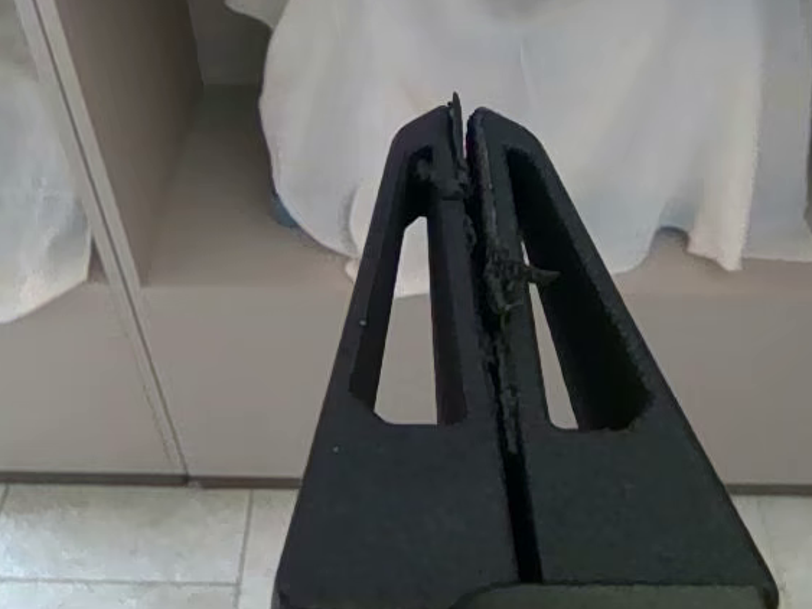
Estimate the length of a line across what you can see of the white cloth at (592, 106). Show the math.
Real size ≈ 51.9 cm
Endpoints: (262, 108), (811, 105)
Size in the image = √((811 − 262)² + (108 − 105)²) = 549 px
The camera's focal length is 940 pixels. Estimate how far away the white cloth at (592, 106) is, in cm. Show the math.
Distance from the camera = focal length × real size ÷ size in the image = 940 × 51.9 ÷ 549 = 88.9 cm
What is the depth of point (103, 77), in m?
0.82
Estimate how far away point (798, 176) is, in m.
0.93
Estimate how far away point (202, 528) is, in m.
1.17
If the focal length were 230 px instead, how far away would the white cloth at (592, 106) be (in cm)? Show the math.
Distance from the camera = focal length × real size ÷ size in the image = 230 × 51.9 ÷ 549 = 21.7 cm
